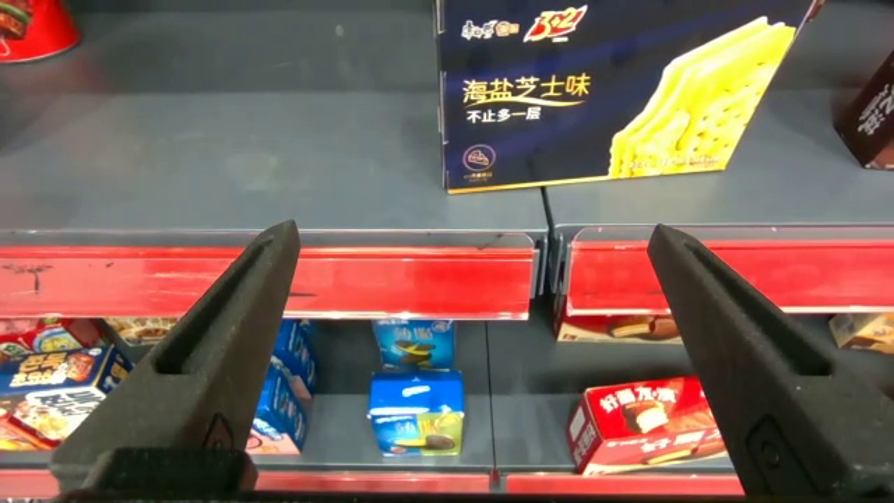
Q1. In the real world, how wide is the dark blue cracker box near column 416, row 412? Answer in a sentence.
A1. A grasp on the dark blue cracker box near column 416, row 412 requires a jaw opening of about 9.5 cm.

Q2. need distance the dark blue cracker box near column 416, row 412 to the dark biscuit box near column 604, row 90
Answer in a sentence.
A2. The dark blue cracker box near column 416, row 412 and the dark biscuit box near column 604, row 90 sit about 35.4 cm from each other.

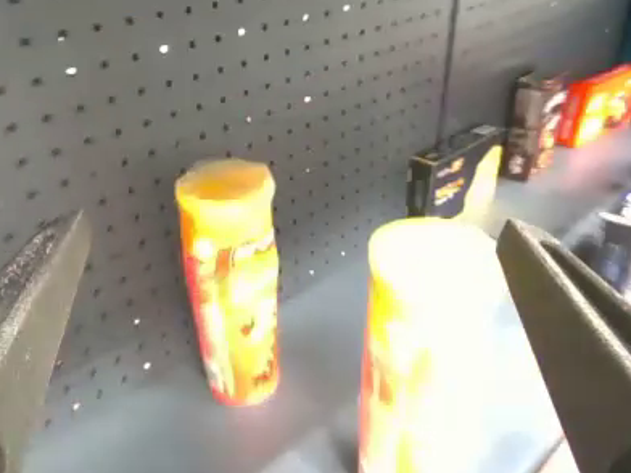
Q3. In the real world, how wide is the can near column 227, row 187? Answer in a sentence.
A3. A grasp on the can near column 227, row 187 requires a jaw opening of about 7.2 cm.

